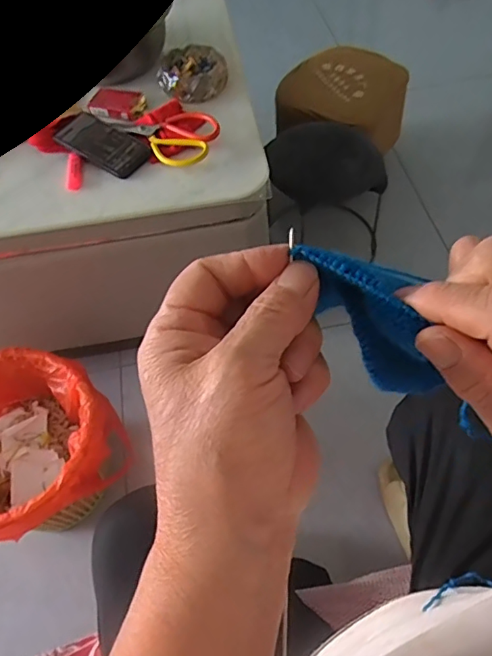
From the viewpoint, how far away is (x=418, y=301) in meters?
0.201

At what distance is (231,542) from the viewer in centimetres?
17.5

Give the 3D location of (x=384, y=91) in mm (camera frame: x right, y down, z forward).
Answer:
(324, -551, 1204)

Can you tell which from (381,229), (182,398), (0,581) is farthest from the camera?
(381,229)

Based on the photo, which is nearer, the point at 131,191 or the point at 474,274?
the point at 474,274

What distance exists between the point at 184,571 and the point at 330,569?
2.775 feet

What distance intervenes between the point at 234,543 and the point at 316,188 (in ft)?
3.429

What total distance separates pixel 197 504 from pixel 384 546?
2.833ft

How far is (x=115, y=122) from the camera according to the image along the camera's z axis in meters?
0.854

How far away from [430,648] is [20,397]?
878mm

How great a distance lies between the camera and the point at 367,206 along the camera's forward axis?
1.154 metres

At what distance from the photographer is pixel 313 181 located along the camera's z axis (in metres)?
1.129

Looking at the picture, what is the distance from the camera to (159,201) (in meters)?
0.790

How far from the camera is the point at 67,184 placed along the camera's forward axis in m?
0.812

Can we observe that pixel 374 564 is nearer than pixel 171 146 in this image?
No

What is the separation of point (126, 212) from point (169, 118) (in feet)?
0.618

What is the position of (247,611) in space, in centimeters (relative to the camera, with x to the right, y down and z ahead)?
(0.0, 10.3, 18.8)

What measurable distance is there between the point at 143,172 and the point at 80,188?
10.2 centimetres

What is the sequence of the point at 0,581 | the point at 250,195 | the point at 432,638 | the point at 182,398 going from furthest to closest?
the point at 0,581
the point at 250,195
the point at 432,638
the point at 182,398

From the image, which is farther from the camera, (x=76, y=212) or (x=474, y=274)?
(x=76, y=212)

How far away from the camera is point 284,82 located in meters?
1.271

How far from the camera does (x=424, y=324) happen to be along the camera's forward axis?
7.98 inches

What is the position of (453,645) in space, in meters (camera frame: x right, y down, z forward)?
(0.092, 0.140, 0.228)
